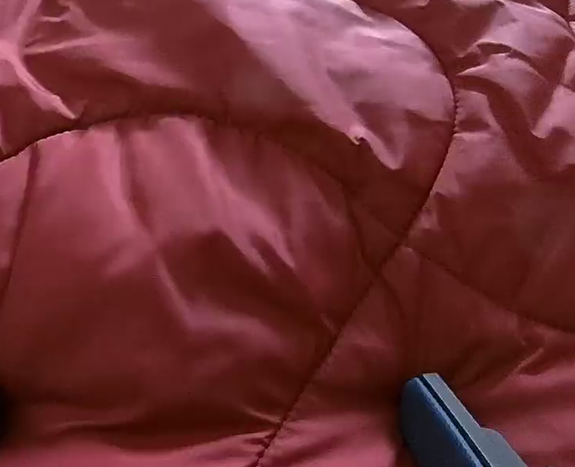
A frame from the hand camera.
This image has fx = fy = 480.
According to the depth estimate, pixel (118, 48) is 5 inches from the camera.
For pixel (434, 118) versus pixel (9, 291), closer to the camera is pixel (9, 291).
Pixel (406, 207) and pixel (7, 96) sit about 4 inches from each other.
